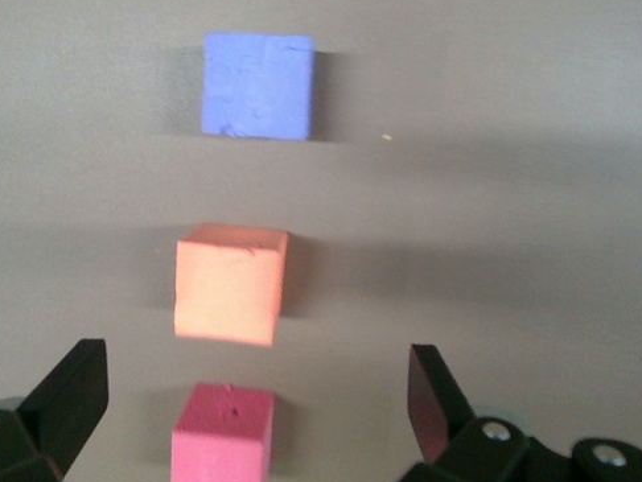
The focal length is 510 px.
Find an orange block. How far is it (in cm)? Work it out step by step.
Pixel: (231, 281)
Endpoints: (175, 278), (283, 289)
Size in pixels = √((283 − 175)² + (289 − 278)²) = 109 px
Real size ≈ 6.7 cm
Depth = focal length × real size / size in pixels = 510 × 6.7 / 109 = 31.3 cm
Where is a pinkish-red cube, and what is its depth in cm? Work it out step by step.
Pixel: (223, 437)
Endpoints: (172, 437), (271, 437)
Size in pixels = 271 − 172 = 99 px
Real size ≈ 6.5 cm
Depth = focal length × real size / size in pixels = 510 × 6.5 / 99 = 33.5 cm
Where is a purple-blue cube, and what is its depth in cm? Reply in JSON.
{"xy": [258, 87], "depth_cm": 29.5}
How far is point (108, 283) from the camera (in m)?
0.38
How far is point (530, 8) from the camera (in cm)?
33.2
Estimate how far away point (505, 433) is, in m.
0.10
